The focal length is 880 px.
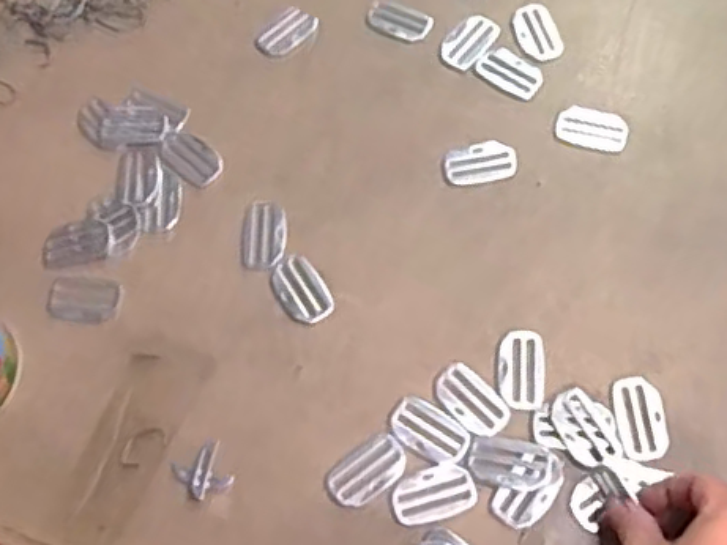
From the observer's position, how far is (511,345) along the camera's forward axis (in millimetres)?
513

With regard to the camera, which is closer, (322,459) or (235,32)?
(322,459)

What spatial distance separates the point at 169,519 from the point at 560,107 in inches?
13.90

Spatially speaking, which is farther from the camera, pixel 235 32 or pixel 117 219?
pixel 235 32

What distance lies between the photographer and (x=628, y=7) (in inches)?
23.91

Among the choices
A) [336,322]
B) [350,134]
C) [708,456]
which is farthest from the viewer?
[350,134]

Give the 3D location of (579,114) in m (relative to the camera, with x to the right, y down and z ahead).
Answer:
(0.142, -0.104, 0.571)

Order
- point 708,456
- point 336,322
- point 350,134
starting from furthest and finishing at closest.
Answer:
point 350,134, point 336,322, point 708,456

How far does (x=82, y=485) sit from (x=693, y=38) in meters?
0.484

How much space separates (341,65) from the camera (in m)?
0.607

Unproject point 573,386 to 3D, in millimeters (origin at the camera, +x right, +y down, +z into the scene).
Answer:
(120, 65, 498)

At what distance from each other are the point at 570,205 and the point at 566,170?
2.6 centimetres

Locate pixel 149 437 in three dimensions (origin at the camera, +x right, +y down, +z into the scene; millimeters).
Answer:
(-123, 95, 509)

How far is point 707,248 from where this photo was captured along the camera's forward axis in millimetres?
530

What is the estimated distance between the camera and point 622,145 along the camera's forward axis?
56.2 centimetres

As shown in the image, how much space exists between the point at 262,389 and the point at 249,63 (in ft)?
0.765

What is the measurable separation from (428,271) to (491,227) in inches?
1.94

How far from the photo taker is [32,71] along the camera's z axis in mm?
627

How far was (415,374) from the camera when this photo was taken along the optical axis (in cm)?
51.2

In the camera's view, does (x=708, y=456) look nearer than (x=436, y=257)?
Yes

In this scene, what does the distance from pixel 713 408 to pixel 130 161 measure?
39.4 centimetres

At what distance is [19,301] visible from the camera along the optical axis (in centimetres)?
55.1

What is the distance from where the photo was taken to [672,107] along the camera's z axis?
571 millimetres
